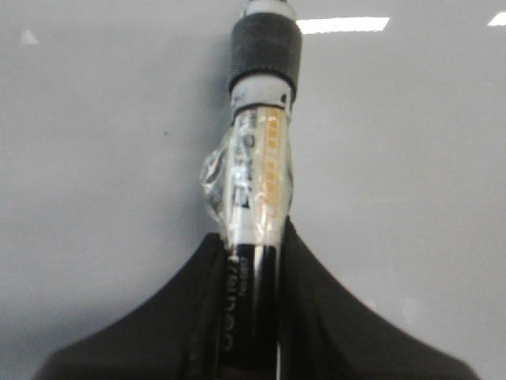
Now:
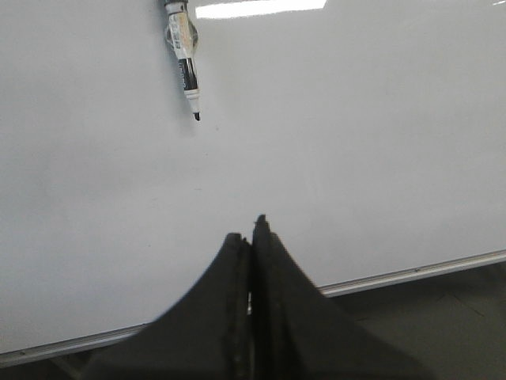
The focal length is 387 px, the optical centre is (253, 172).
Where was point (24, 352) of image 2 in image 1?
out of view
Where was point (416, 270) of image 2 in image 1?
out of view
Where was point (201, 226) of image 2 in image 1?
out of view
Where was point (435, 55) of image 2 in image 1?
out of view
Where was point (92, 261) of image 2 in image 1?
out of view
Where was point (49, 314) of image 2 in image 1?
out of view
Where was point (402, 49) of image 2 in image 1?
out of view
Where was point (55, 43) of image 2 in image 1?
out of view
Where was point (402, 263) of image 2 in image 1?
out of view
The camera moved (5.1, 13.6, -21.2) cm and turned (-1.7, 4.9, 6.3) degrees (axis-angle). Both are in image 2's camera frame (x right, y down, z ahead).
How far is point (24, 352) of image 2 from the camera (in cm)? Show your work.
Same point in image 1: out of view, so can't triangulate
Estimated depth ≈ 44.9 cm
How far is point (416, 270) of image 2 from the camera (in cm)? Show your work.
Same point in image 1: out of view, so can't triangulate
Estimated depth ≈ 51.2 cm
